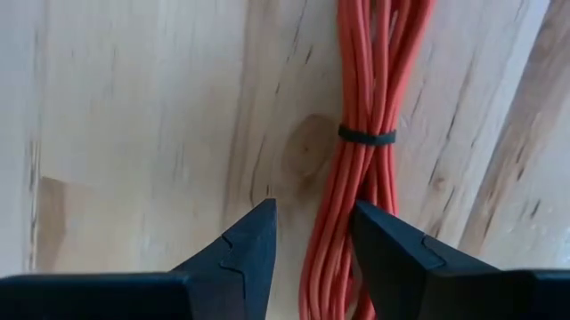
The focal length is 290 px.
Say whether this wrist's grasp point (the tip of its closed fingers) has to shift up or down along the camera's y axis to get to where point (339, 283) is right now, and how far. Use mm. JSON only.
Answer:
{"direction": "down", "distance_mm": 27}

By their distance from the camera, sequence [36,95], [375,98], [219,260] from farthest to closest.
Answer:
[36,95]
[375,98]
[219,260]

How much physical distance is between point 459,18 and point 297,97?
0.06m

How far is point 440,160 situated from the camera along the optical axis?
10.1 centimetres

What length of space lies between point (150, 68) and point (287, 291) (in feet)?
0.33

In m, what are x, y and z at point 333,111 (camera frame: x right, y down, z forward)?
(0.015, -0.017, 0.101)

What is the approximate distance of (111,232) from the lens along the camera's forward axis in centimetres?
12.0

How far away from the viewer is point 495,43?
91 millimetres

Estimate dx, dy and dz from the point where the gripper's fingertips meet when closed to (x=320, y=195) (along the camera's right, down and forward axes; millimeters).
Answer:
(1, -5, -2)

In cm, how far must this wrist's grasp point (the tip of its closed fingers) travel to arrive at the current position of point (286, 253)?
2.3

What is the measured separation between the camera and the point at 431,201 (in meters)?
0.10

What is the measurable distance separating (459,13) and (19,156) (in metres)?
0.17

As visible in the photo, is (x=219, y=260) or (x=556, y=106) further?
(x=556, y=106)

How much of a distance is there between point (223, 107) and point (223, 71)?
0.01 m

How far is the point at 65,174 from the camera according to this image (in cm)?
11.7

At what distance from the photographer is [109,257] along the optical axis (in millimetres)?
123

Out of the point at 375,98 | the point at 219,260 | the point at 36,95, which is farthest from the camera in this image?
the point at 36,95

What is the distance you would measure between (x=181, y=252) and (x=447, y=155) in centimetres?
11.0

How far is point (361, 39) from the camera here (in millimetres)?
86

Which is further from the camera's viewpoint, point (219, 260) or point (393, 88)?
point (393, 88)

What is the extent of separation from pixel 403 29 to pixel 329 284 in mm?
89

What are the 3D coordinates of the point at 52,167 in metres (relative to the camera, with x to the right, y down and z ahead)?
(-0.097, 0.003, 0.117)

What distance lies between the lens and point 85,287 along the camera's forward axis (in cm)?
3.5

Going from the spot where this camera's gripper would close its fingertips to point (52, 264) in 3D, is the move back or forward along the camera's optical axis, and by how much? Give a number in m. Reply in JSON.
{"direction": "forward", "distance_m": 0.018}

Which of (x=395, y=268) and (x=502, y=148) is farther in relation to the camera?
(x=502, y=148)

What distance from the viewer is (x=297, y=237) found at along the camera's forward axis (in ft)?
0.37

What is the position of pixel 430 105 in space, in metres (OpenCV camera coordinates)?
(0.047, -0.019, 0.097)
